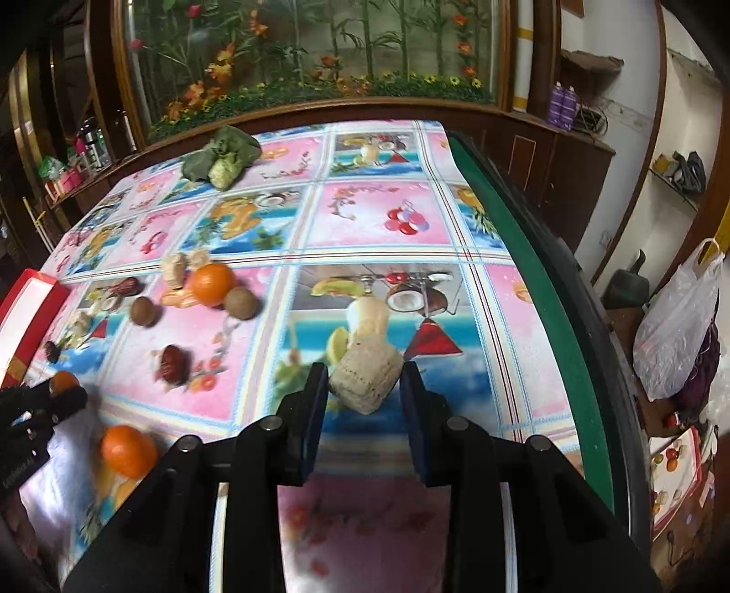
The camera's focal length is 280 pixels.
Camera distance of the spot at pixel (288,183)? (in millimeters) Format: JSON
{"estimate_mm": 327}
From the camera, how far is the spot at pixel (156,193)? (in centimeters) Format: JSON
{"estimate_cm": 38.5}
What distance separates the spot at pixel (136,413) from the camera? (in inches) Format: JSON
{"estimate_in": 5.2}
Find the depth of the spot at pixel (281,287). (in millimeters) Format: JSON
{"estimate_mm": 201}
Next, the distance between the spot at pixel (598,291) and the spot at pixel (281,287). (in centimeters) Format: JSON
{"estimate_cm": 135.8}
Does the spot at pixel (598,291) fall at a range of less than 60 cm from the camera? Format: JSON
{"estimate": false}
